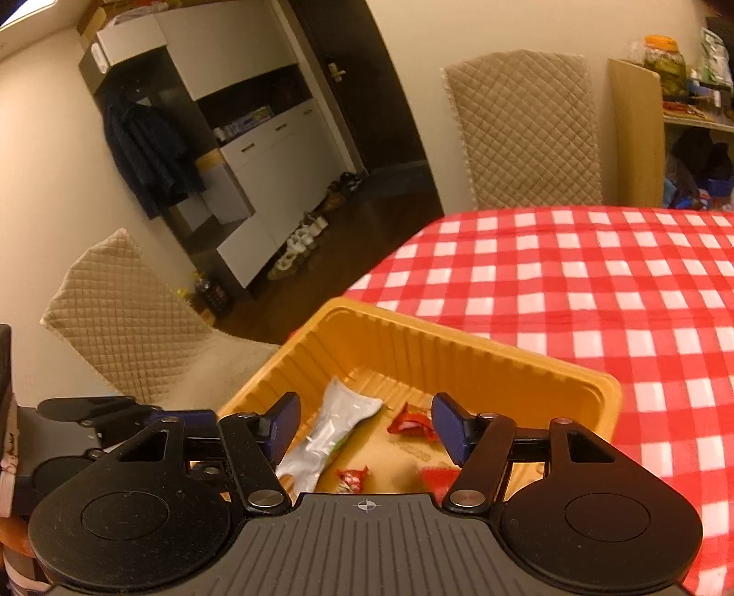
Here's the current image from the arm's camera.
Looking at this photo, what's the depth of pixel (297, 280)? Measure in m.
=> It's about 2.061 m away.
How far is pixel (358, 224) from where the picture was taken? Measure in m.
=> That's 2.311 m.
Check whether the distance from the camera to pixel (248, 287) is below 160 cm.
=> No
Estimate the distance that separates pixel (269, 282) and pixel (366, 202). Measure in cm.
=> Approximately 99.2 cm.
